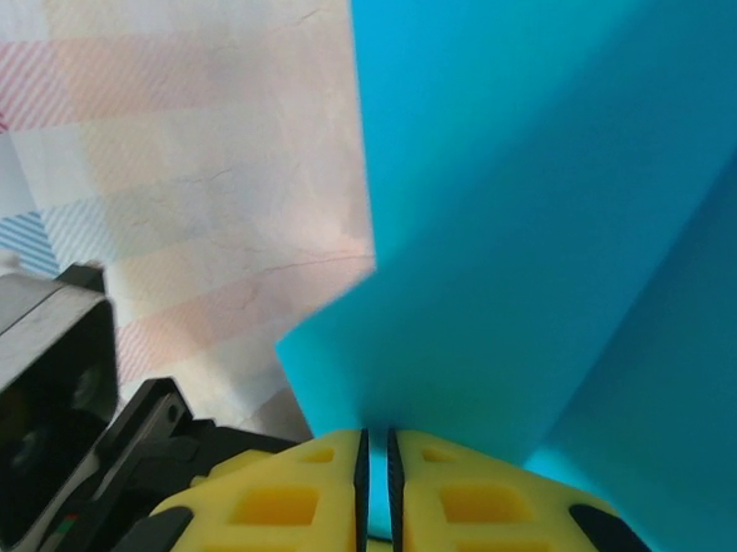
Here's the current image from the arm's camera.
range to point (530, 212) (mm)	74
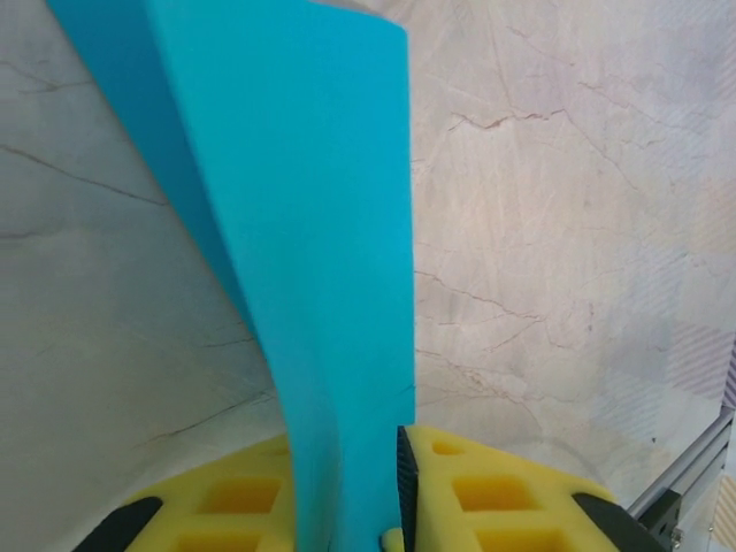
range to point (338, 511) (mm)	123
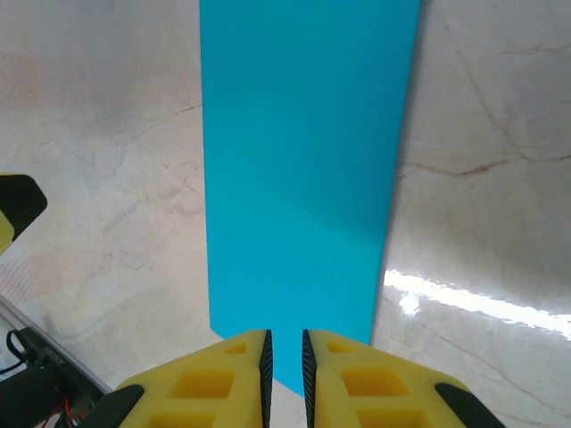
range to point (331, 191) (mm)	133
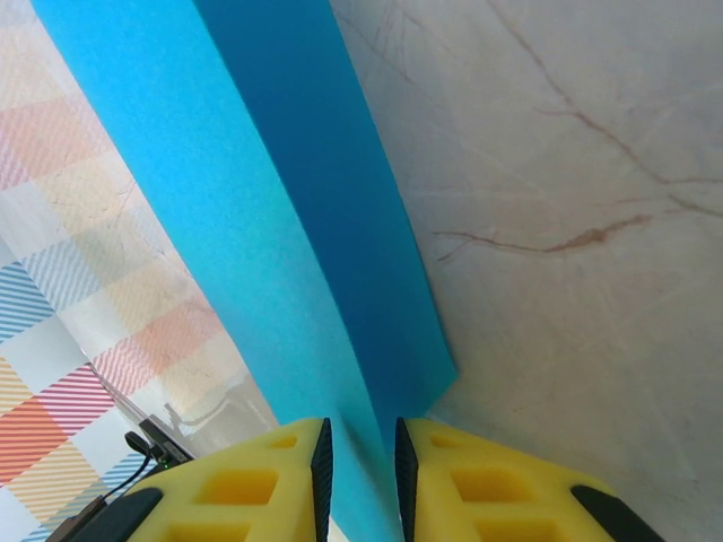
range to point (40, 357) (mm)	620
